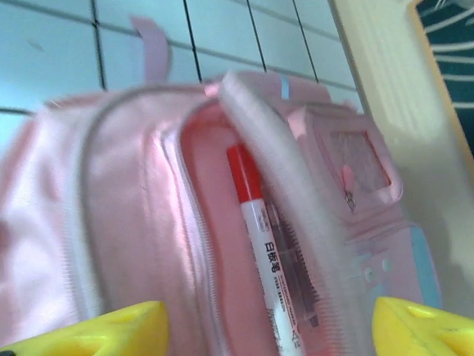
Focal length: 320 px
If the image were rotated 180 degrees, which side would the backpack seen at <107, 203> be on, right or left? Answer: right
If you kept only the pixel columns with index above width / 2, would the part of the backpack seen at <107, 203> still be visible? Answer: no
